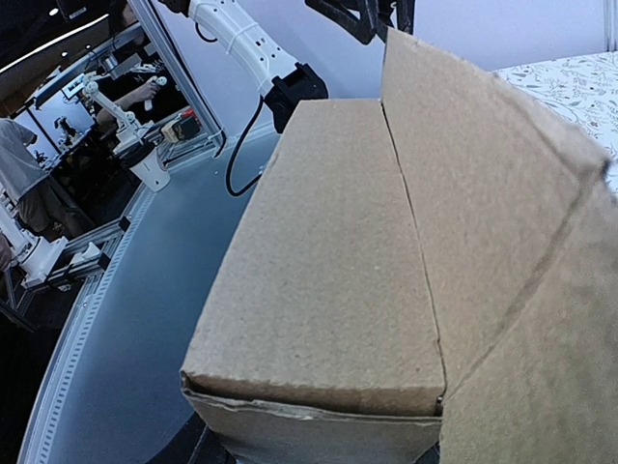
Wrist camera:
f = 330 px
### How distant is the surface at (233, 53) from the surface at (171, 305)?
37.4 cm.

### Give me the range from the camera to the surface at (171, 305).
43.1 cm.

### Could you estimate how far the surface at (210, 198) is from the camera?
59.6 cm.

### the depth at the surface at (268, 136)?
68.8 cm.

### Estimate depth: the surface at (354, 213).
9.0 cm.

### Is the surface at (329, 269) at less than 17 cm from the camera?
Yes.

